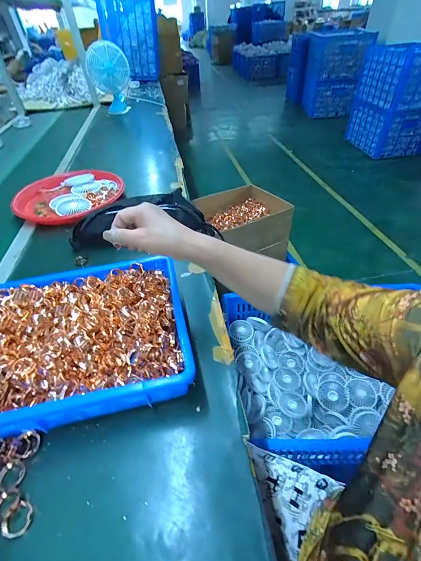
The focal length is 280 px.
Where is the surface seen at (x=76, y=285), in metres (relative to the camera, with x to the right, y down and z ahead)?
(-0.221, 0.009, 0.455)

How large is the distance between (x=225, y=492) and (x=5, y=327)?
0.357m

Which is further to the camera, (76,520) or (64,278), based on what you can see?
(64,278)

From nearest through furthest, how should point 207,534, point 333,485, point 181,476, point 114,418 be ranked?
point 207,534 → point 181,476 → point 114,418 → point 333,485

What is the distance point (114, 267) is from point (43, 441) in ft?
0.858

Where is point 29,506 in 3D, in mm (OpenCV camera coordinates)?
(-189, 236, 288)

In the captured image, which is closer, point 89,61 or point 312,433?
point 312,433

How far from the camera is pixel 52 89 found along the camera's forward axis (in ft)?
5.177

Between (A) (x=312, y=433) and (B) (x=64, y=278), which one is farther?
(A) (x=312, y=433)

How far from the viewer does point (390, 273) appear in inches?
60.35

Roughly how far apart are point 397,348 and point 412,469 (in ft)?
0.299

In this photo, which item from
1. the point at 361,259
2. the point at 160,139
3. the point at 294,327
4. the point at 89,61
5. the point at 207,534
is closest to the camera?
the point at 207,534

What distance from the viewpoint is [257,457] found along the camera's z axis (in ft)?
1.684

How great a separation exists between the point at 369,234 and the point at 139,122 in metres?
1.564

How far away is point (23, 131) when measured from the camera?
1284 millimetres

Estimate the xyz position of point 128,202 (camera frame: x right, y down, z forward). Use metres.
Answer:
(-0.186, -0.176, 0.623)

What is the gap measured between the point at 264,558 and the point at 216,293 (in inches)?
13.41

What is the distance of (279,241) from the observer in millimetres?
1046

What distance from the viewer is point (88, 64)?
1.219 metres

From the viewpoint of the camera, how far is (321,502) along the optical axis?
427 millimetres

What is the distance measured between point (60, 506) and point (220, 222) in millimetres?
918

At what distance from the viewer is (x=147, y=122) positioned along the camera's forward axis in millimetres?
1423

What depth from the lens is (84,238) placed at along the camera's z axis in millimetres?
602
